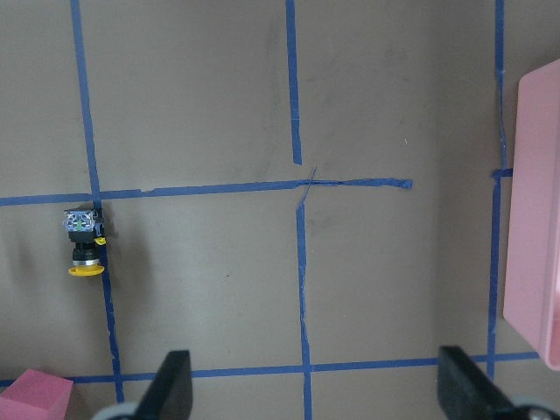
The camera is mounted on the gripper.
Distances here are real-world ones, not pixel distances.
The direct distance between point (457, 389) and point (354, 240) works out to 14.4 inches.
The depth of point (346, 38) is 18.0 inches.
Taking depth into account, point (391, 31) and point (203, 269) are 13.9 inches apart.
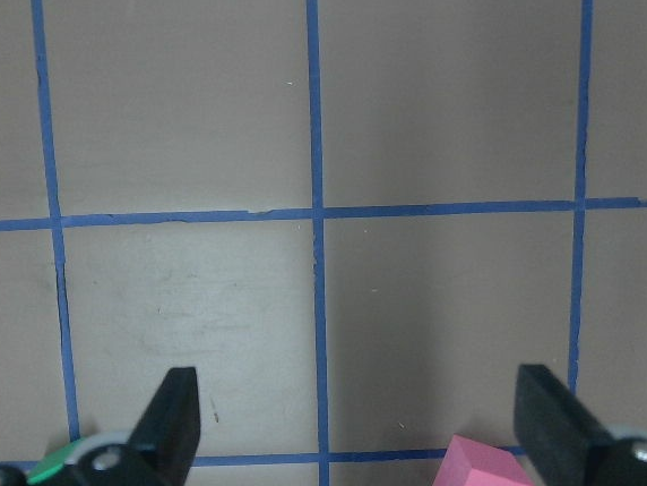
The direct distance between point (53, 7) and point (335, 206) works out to 11.8 inches.
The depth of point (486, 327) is 19.6 inches.
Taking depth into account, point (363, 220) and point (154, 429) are 15.1 inches apart.
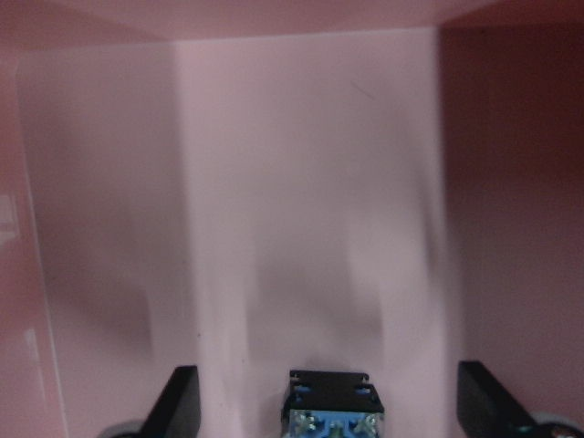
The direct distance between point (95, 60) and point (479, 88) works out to 5.6 inches.
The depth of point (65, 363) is 6.5 inches.
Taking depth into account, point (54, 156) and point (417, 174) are 5.3 inches apart.
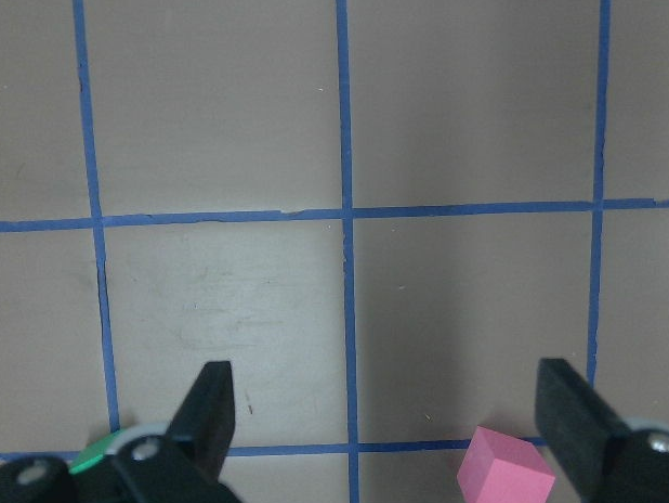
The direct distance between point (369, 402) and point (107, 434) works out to 10.5 inches.
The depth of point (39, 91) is 18.5 inches.
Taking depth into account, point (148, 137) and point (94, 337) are 8.0 inches apart.
